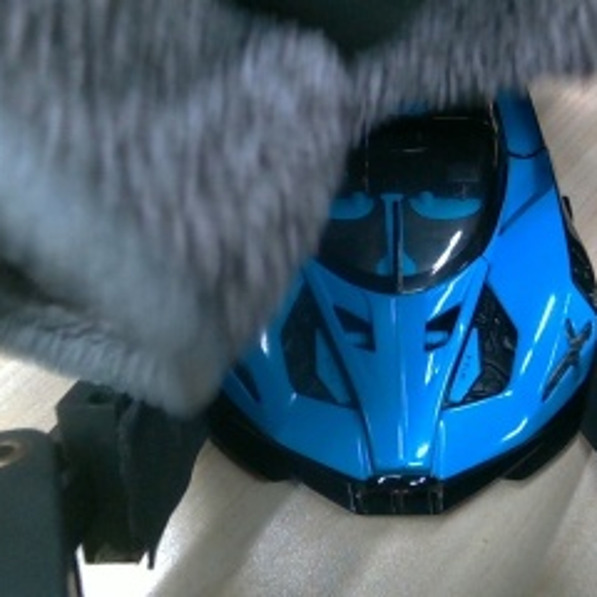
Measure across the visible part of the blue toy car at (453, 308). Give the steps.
True size ≈ 6.9 cm
Opposite edges: (343, 507), (544, 146)
Size in the image = √((544 − 343)² + (507 − 146)²) = 413 px
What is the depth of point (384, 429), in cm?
7.9
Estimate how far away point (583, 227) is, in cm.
12.9
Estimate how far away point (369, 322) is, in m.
0.08
